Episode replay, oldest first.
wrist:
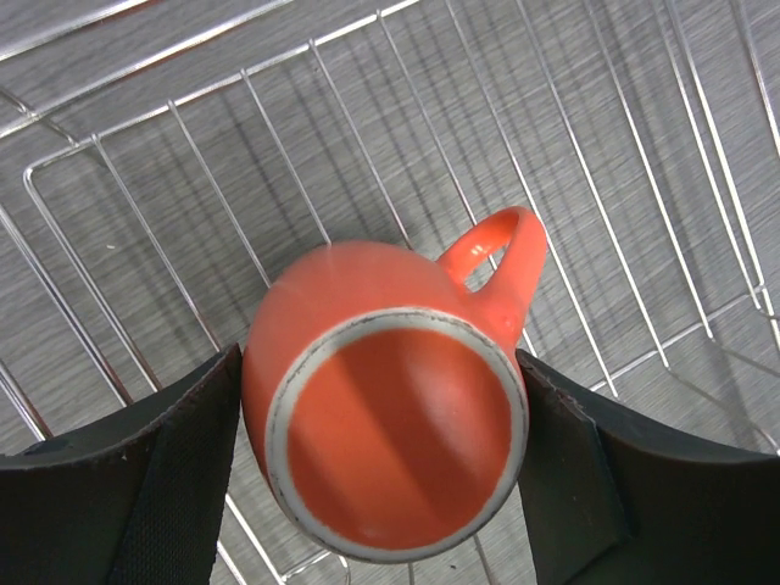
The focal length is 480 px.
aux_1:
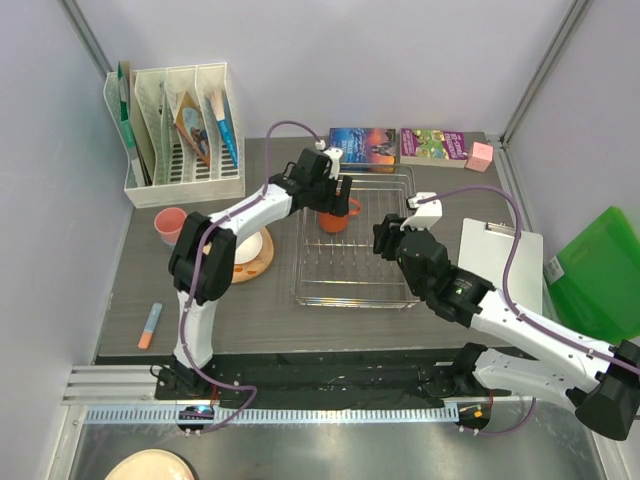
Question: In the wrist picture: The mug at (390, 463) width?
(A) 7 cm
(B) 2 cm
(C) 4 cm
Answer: A

